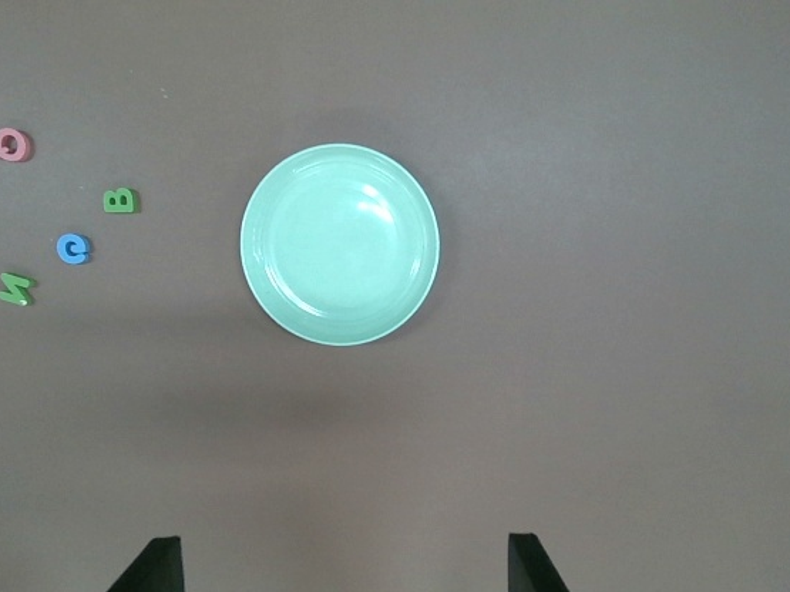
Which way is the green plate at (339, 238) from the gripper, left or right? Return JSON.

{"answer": "left"}

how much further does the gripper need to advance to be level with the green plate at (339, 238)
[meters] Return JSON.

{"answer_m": 0.420}

